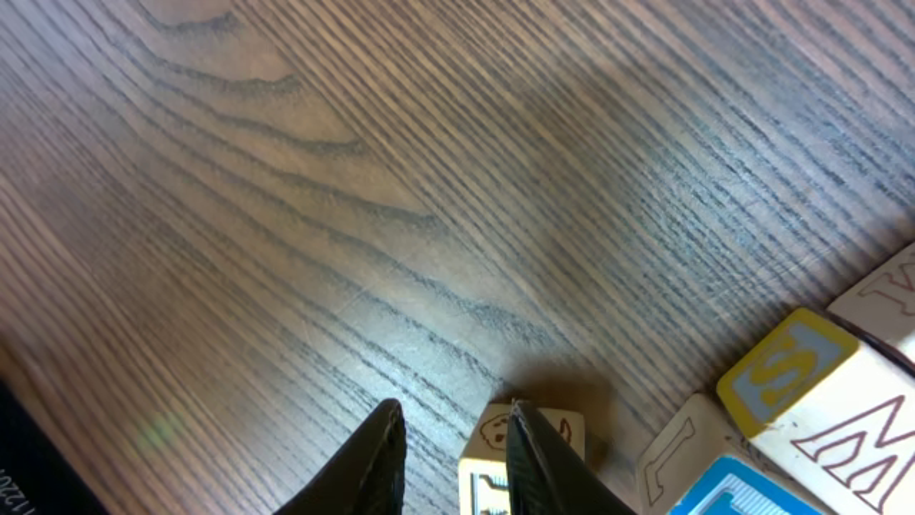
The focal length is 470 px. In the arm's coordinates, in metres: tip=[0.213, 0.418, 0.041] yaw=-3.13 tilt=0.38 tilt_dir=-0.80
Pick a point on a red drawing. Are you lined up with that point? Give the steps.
Red drawing: pixel (872, 462)
Where the gripper would land: (496, 346)
Gap right in the picture ~ 0.080 m
Gap up in the picture ~ -0.005 m
Picture right, in the arm's axes = (cos(yaw), sin(yaw)) = (cos(-3.13), sin(-3.13)) = (-1.000, -0.012)
Picture up, in the arm's axes = (-sin(yaw), cos(yaw)) = (0.012, -1.000)
Move = gap right * picture right + gap up * picture up = 0.080 * (-1.000, -0.012) + (-0.005) * (0.012, -1.000) = (-0.080, 0.004) m
New position = tip + move = (0.213, 0.418) + (-0.080, 0.004) = (0.133, 0.422) m
Distance to move = sqrt((-0.080)**2 + 0.004**2) = 0.080 m
Lined up (within 0.02 m)? 0.080 >= 0.02, so no
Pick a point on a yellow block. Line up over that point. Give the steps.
Yellow block: pixel (808, 345)
Where the gripper would land: (496, 346)
Gap right in the picture ~ 0.073 m
Gap up in the picture ~ 0.013 m
Picture right, in the arm's axes = (cos(yaw), sin(yaw)) = (cos(-3.13), sin(-3.13)) = (-1.000, -0.012)
Picture up, in the arm's axes = (-sin(yaw), cos(yaw)) = (0.012, -1.000)
Move = gap right * picture right + gap up * picture up = 0.073 * (-1.000, -0.012) + 0.013 * (0.012, -1.000) = (-0.073, -0.014) m
New position = tip + move = (0.213, 0.418) + (-0.073, -0.014) = (0.140, 0.404) m
Distance to move = sqrt((-0.073)**2 + (-0.014)**2) = 0.074 m
Already lined up (within 0.02 m)? 0.074 >= 0.02, so no
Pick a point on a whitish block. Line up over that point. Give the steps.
Whitish block: pixel (815, 392)
Where the gripper would land: (496, 346)
Gap right in the picture ~ 0.070 m
Gap up in the picture ~ 0.008 m (measured parallel to the ground, though from here the point appears below the landing spot)
Picture right, in the arm's axes = (cos(yaw), sin(yaw)) = (cos(-3.13), sin(-3.13)) = (-1.000, -0.012)
Picture up, in the arm's axes = (-sin(yaw), cos(yaw)) = (0.012, -1.000)
Move = gap right * picture right + gap up * picture up = 0.070 * (-1.000, -0.012) + 0.008 * (0.012, -1.000) = (-0.070, -0.009) m
New position = tip + move = (0.213, 0.418) + (-0.070, -0.009) = (0.143, 0.409) m
Distance to move = sqrt((-0.070)**2 + (-0.009)**2) = 0.071 m
Already lined up (within 0.02 m)? 0.071 >= 0.02, so no
